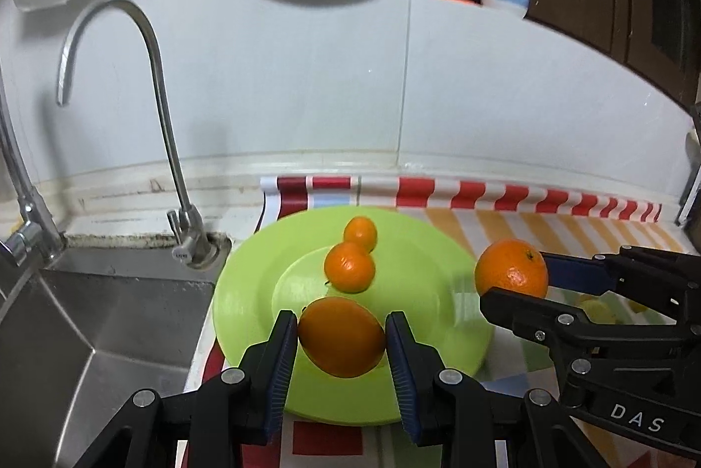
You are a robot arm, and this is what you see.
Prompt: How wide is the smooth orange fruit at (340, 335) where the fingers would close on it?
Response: 1.4 inches

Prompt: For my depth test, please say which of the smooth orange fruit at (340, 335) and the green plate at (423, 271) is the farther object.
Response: the green plate

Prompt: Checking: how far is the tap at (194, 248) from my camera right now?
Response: 10.7 inches

